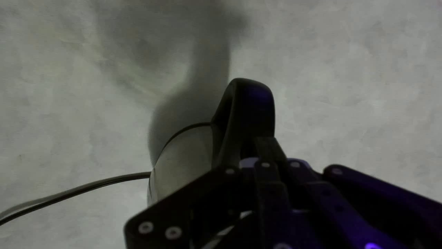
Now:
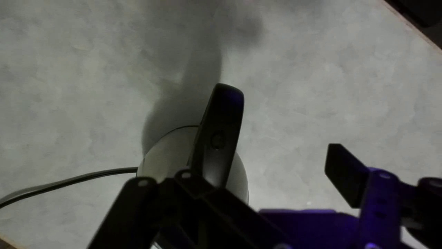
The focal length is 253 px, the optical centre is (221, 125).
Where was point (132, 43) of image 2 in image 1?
[129, 31]
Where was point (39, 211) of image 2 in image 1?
[40, 226]
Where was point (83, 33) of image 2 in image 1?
[71, 22]
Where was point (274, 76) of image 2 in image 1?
[292, 62]
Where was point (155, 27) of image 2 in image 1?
[155, 12]
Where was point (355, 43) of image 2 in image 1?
[383, 19]
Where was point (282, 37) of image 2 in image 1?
[301, 16]
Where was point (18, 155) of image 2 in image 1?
[10, 168]
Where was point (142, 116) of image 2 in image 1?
[147, 115]
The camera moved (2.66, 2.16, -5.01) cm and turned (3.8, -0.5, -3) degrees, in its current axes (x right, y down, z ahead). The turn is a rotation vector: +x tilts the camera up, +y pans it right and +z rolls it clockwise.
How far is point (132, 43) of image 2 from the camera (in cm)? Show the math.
In image 1: (129, 31)
Lens distortion: small
Without the rotation = (129, 31) rotated by (-3.8, 0.5, 3) degrees = (138, 45)
Disparity in x = 138 - 132 = 6 px, too small to triangulate
Depth by eye: about 43.9 cm
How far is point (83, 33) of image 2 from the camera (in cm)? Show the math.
In image 1: (71, 22)
Lens distortion: small
Without the rotation = (71, 22) rotated by (-3.8, 0.5, 3) degrees = (83, 34)
Disparity in y = 34 - 33 = 1 px, too small to triangulate
Depth by eye: about 43.0 cm
